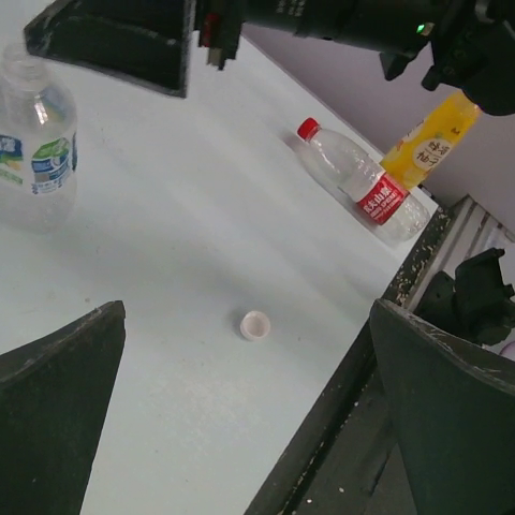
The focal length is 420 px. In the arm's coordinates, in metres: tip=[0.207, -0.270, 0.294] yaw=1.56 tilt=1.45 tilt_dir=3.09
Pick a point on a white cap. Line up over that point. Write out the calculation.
White cap: at (254, 326)
Going straight down, the gripper lands at: (141, 438)
Error right in the image ≈ 0.108 m
Error up in the image ≈ 0.122 m
Image right, in the arm's axes = (cos(yaw), sin(yaw)) = (cos(1.56), sin(1.56)) = (0.011, 1.000)
Image up, in the arm's axes = (-sin(yaw), cos(yaw)) = (-1.000, 0.011)
Move = error right × image right + error up × image up = 0.108 × (0.011, 1.000) + 0.122 × (-1.000, 0.011) = (-0.121, 0.109) m
New position = tip + move = (0.207, -0.270) + (-0.121, 0.109) = (0.086, -0.161) m
Distance to move = √((-0.121)² + 0.109²) = 0.163 m
Already lined up (within 0.02 m)? 0.163 ≥ 0.02, so no
